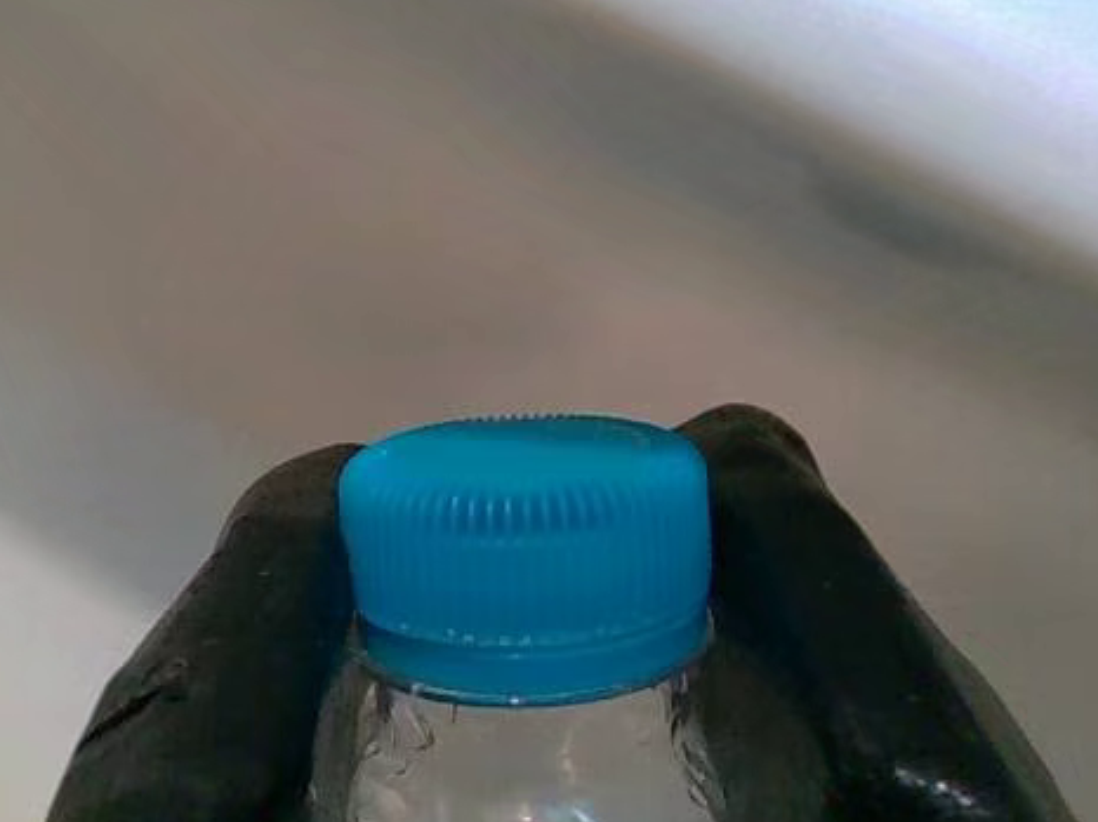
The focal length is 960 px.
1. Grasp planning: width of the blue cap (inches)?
1.1 inches
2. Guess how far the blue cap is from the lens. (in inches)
2.8 inches
